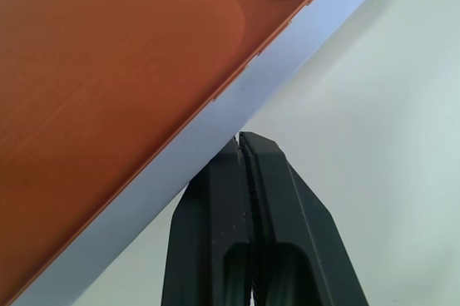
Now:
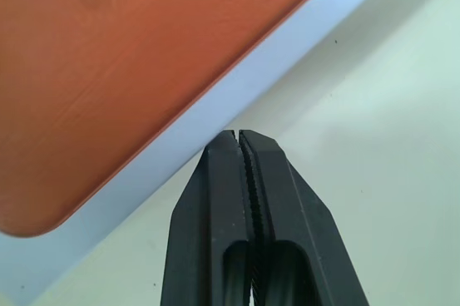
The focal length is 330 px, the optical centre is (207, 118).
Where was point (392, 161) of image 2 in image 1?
hidden
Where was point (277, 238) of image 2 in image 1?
on the gripper
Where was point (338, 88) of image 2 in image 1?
hidden
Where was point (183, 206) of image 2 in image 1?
on the gripper
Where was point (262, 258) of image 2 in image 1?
on the gripper
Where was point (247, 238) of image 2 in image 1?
on the gripper
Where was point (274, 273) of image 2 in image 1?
on the gripper
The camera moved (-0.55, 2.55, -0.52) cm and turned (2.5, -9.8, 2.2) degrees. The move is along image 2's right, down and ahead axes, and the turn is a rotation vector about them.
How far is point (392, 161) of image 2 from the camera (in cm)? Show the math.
Match in image 1: hidden, so can't triangulate
Estimated depth ≈ 12.5 cm
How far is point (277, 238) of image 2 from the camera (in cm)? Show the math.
Match in image 1: it moves with the camera, so can't triangulate
Estimated depth ≈ 5.8 cm
